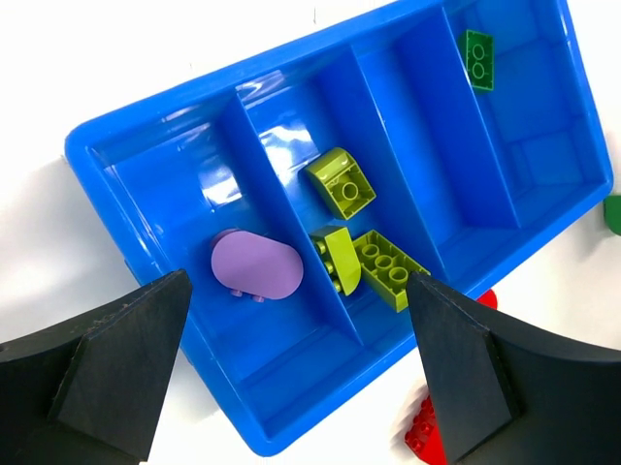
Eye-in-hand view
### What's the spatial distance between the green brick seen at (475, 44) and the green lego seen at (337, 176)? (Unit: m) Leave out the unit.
0.181

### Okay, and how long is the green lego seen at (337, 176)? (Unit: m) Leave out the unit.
0.049

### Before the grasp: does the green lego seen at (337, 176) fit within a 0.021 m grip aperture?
No.

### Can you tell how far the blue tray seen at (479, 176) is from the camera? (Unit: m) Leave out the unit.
0.313

